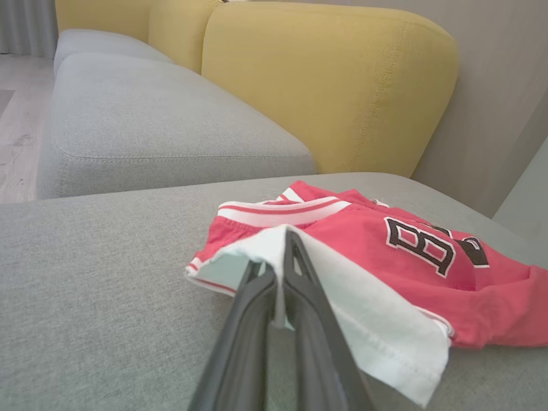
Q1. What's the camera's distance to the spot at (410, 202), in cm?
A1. about 49.1 cm

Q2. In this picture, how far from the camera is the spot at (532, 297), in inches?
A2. about 8.5 in

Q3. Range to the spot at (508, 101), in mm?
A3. about 657 mm

